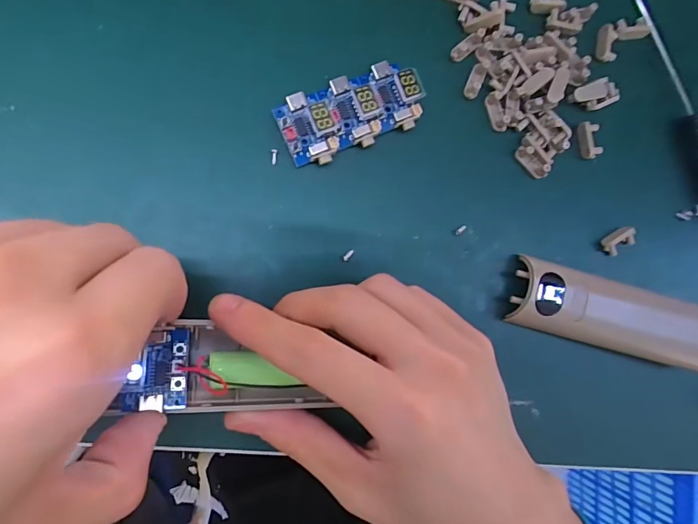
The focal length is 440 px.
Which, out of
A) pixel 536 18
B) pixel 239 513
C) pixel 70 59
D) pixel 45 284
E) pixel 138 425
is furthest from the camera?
pixel 239 513

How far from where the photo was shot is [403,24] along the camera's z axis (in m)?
0.218

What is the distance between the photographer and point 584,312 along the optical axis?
206 mm

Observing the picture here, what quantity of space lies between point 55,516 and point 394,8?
237 mm

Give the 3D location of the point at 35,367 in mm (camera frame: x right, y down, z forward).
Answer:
(-60, 20, 84)

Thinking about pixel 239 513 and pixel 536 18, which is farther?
pixel 239 513

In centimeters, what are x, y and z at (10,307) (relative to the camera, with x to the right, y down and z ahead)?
(-6.6, 0.9, 8.6)

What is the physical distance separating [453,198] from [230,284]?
11.6cm

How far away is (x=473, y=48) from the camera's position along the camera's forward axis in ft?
0.722

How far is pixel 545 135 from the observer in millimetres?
221

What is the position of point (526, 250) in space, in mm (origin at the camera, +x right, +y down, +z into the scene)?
(89, -6, 222)

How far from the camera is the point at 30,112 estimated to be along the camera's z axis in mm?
188

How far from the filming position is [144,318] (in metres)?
0.110

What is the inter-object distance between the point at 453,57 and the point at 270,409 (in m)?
0.185

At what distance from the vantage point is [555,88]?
0.216 m

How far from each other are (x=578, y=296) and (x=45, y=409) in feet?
0.684

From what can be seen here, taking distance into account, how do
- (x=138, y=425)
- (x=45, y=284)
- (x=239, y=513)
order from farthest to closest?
(x=239, y=513)
(x=138, y=425)
(x=45, y=284)

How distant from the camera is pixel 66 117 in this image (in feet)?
0.628

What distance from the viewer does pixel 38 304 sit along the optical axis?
3.55 inches

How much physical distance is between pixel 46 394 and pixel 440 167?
7.24 inches

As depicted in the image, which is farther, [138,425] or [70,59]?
[70,59]

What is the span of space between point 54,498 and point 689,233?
29.7 cm

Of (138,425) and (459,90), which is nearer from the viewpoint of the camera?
(138,425)
